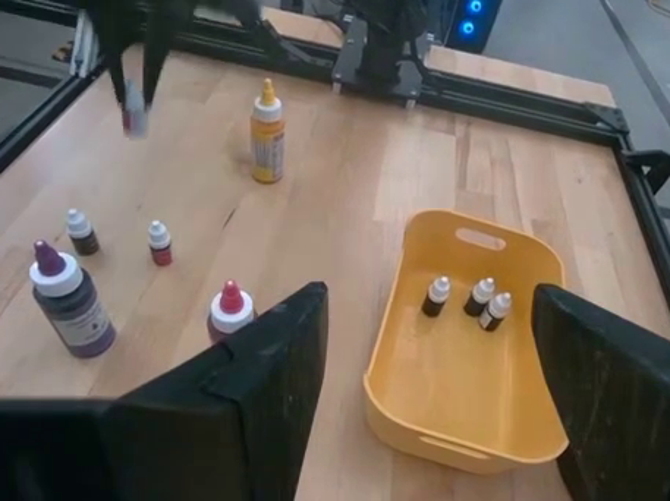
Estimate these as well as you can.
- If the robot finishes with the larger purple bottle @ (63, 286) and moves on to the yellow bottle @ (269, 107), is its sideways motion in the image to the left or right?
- Right
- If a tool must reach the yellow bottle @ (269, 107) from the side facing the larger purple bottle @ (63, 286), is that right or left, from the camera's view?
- Left
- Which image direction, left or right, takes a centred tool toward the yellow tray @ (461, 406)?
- Right
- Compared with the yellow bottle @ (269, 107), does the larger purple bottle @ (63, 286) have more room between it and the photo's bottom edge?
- No
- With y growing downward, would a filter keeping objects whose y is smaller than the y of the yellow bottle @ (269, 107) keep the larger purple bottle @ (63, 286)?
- No
